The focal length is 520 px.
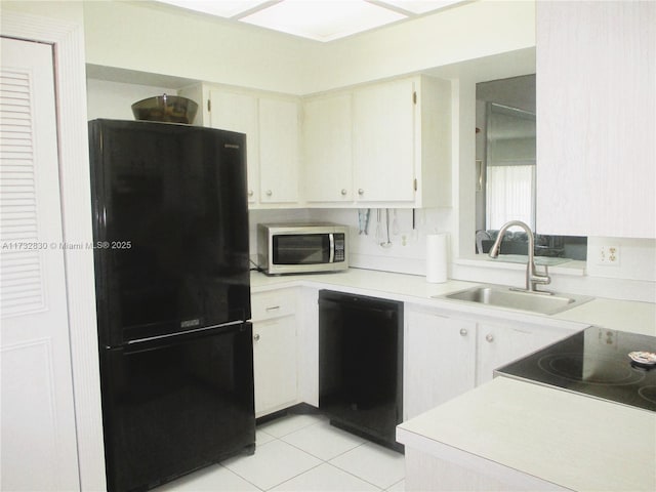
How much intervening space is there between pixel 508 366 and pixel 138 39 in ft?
8.04

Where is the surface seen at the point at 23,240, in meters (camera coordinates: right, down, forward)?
(-1.16, -0.02, 1.99)

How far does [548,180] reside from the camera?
3.43 feet

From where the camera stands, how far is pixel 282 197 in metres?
3.46

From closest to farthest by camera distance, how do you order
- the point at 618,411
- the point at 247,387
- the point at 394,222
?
1. the point at 618,411
2. the point at 247,387
3. the point at 394,222

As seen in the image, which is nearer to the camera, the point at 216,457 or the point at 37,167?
the point at 37,167

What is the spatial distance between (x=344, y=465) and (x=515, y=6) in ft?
7.97

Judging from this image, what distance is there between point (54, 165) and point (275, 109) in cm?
163

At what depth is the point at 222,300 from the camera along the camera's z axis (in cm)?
265

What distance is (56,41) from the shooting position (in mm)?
2012

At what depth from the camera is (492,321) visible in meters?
2.39

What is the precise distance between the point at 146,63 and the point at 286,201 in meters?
1.19

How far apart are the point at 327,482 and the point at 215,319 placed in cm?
97

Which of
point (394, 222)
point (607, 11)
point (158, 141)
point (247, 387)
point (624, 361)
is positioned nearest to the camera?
point (607, 11)

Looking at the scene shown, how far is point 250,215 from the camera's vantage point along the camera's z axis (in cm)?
362

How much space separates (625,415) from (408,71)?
7.36ft

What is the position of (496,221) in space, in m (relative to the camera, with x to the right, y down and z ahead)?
(1.71, -0.24, 5.31)

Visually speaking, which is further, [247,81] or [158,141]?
[247,81]

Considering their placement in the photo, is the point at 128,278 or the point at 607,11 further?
the point at 128,278

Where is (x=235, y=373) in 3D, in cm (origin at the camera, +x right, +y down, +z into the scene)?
(-49, 67, 275)

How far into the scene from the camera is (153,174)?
2357 mm

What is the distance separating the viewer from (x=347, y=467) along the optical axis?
2.69 metres

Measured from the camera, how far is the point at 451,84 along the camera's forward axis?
3.11 m
